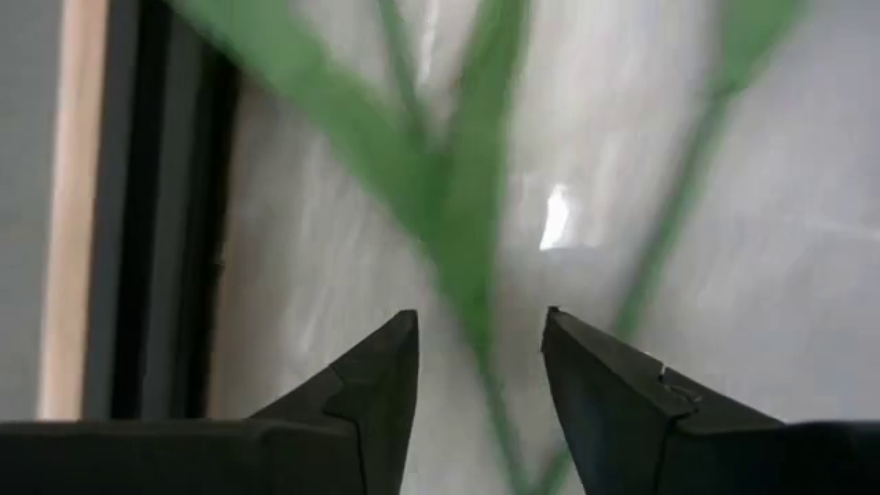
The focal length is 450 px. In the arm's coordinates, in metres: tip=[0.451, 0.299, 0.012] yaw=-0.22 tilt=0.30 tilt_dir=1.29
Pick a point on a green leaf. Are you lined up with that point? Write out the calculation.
Green leaf: pixel (454, 206)
Going straight down, the gripper lands at: (483, 326)
Error right in the image ≈ -0.008 m
Error up in the image ≈ 0.030 m
Image right, in the arm's axes = (cos(yaw), sin(yaw)) = (cos(-0.22), sin(-0.22)) = (0.976, -0.218)
Image up, in the arm's axes = (-sin(yaw), cos(yaw)) = (0.218, 0.976)
Move = error right · image right + error up · image up = -0.008 · (0.976, -0.218) + 0.030 · (0.218, 0.976) = (-0.001, 0.031) m
Goal = tip + move = (0.451, 0.299) + (-0.001, 0.031) = (0.450, 0.330) m
Distance to move = √((-0.001)² + 0.031²) = 0.031 m
Lined up (within 0.02 m)? 0.031 ≥ 0.02, so no
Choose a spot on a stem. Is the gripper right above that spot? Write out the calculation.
Stem: pixel (495, 413)
Going straight down, the gripper lands at: (483, 326)
Error right in the image ≈ 0.003 m
Error up in the image ≈ -0.023 m
Image right, in the arm's axes = (cos(yaw), sin(yaw)) = (cos(-0.22), sin(-0.22)) = (0.976, -0.218)
Image up, in the arm's axes = (-sin(yaw), cos(yaw)) = (0.218, 0.976)
Move = error right · image right + error up · image up = 0.003 · (0.976, -0.218) + (-0.023) · (0.218, 0.976) = (-0.002, -0.023) m
Goal = tip + move = (0.451, 0.299) + (-0.002, -0.023) = (0.449, 0.276) m
Distance to move = √((-0.002)² + (-0.023)²) = 0.023 m
Lined up (within 0.02 m)? 0.023 ≥ 0.02, so no
